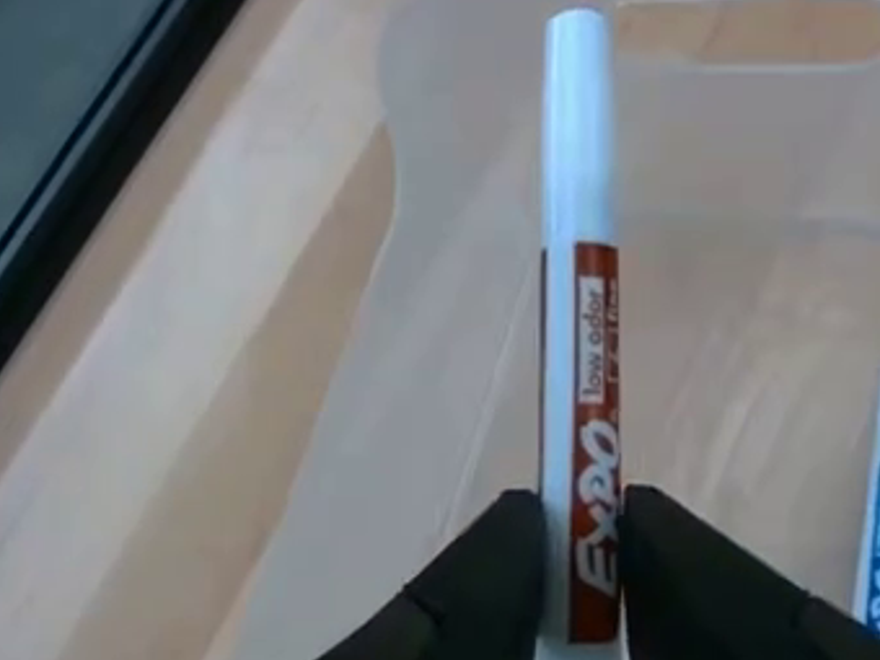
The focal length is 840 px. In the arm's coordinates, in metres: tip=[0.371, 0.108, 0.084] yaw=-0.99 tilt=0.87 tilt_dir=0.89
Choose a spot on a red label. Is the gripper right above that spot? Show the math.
Red label: at (599, 433)
Where the gripper would land: (579, 534)
Error right in the picture ≈ 0.007 m
Error up in the picture ≈ 0.009 m
Picture right, in the arm's axes = (cos(yaw), sin(yaw)) = (cos(-0.99), sin(-0.99)) = (0.549, -0.836)
Picture up, in the arm's axes = (-sin(yaw), cos(yaw)) = (0.836, 0.549)
Move = error right * picture right + error up * picture up = 0.007 * (0.549, -0.836) + 0.009 * (0.836, 0.549) = (0.011, -0.001) m
Target = tip + move = (0.371, 0.108) + (0.011, -0.001) = (0.382, 0.107) m
Distance to move = sqrt(0.011^2 + (-0.001)^2) = 0.011 m
Lined up (within 0.02 m)? 0.011 < 0.02, so yes
